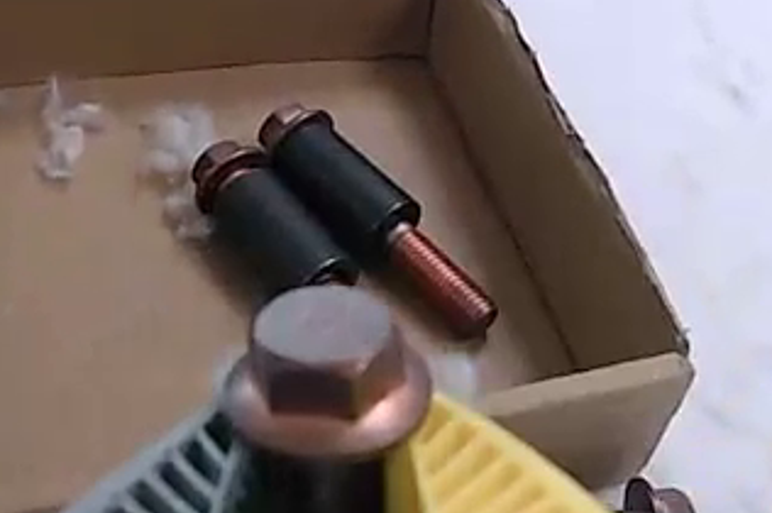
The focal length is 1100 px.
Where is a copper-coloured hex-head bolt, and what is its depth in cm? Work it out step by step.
Pixel: (333, 177)
Edges: (350, 250), (405, 194)
Span in pixels = sqrt((405 - 350)^2 + (250 - 194)^2) = 78 px
Actual span: about 1.9 cm
Depth = focal length * actual span / span in pixels = 1100 * 1.9 / 78 = 26.8 cm
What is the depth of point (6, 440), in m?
0.236
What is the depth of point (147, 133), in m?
0.295
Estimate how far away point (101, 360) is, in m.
0.251
